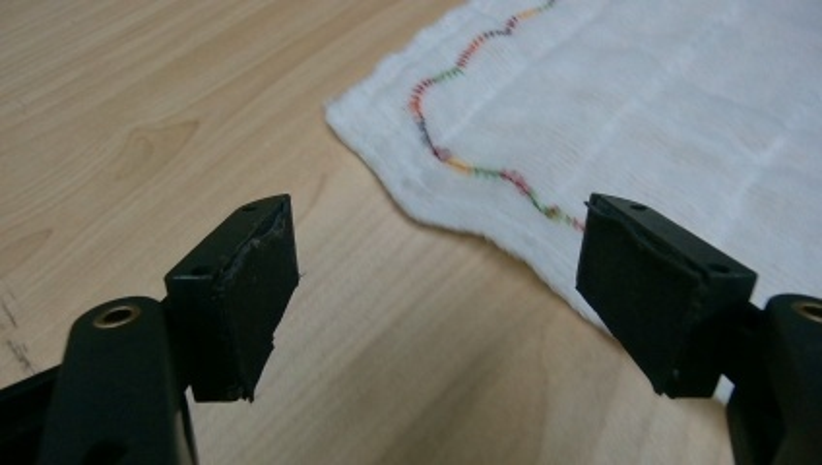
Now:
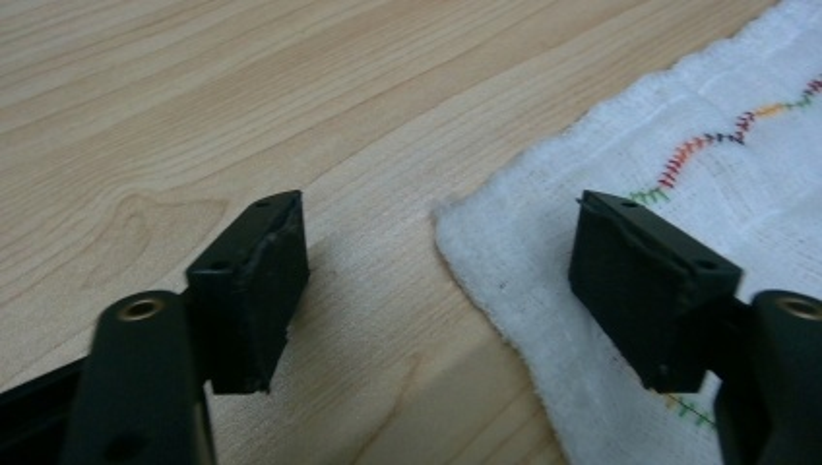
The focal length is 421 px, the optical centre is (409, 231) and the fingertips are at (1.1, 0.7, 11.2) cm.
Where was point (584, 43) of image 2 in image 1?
out of view
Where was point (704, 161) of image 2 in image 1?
[486, 48]
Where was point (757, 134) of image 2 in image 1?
[519, 28]
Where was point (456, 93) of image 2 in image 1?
[332, 41]
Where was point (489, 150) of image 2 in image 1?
[356, 68]
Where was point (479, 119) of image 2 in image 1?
[347, 52]
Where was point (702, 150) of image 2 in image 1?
[484, 42]
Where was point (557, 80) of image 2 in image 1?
[398, 20]
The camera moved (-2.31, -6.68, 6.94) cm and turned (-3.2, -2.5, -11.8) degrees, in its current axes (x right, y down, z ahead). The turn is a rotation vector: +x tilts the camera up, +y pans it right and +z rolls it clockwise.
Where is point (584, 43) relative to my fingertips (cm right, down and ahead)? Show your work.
Same point in image 1: out of view, so can't triangulate
Estimated depth ≈ 13.9 cm
Right of the camera = (x - centre x) * depth / focal length = (584 - 409) * 13.9 / 421 = 5.8 cm
Down from the camera = (y - centre y) * depth / focal length = (43 - 231) * 13.9 / 421 = -6.2 cm
From the fingertips = (right, down, depth) - fingertips = (5.8, -6.2, 13.9) - (1.1, 0.7, 11.2) = (4.7, -6.9, 2.7) cm
Would closing now pinch that exact spot? no
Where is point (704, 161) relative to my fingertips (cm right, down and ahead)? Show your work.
Same point in image 1: (486, 48)
Lens distortion: small
Without the rotation = (486, 48) rotated by (3.2, 2.5, 11.8) degrees = (547, 40)
Disparity in x = 547 - 704 = -157 px
Pixels from centre = 547 - 409 = 138 px
Depth = (focal length * move right - pixels from centre * move ahead) / disparity = (421 * (-2.31) - 138 * 6.94) / (-157) = (-972.51 - 957.72) / (-157) = -1930.23 / (-157) = 12.3 cm
Right of the camera = (x - centre x) * depth / focal length = (704 - 409) * 12.3 / 421 = 8.6 cm
Down from the camera = (y - centre y) * depth / focal length = (161 - 231) * 12.3 / 421 = -2.0 cm
From the fingertips = (right, down, depth) - fingertips = (8.6, -2.0, 12.3) - (1.1, 0.7, 11.2) = (7.5, -2.7, 1.1) cm
Would closing now pinch that exact spot? no
